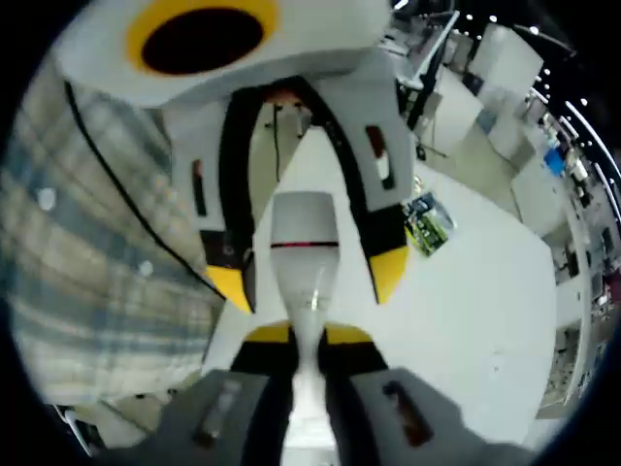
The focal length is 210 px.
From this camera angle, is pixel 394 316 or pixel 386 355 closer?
pixel 386 355

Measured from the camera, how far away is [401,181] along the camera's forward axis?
0.237 feet

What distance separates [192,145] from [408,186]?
0.087 meters

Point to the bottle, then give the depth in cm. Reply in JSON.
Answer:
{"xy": [305, 252], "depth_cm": 10.7}

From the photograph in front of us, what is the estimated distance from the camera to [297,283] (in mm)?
100

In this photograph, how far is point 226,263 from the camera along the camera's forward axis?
91 millimetres

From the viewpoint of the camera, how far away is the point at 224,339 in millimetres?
248

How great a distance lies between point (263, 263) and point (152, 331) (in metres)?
0.198

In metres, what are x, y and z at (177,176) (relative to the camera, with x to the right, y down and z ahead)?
(-0.057, -0.024, 0.071)

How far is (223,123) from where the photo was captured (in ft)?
0.200

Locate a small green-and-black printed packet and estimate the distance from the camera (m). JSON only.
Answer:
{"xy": [428, 221], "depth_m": 0.370}

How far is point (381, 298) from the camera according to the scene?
10.6 centimetres

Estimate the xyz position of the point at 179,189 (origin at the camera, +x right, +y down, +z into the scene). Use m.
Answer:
(-0.058, -0.018, 0.075)

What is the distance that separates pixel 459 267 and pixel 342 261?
10.14 inches

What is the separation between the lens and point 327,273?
0.103 m

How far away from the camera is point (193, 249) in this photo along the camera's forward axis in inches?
7.75

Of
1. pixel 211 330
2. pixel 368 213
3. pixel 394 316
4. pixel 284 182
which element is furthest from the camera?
pixel 284 182

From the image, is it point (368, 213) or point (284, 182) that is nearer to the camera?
point (368, 213)

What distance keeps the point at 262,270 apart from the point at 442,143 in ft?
6.922
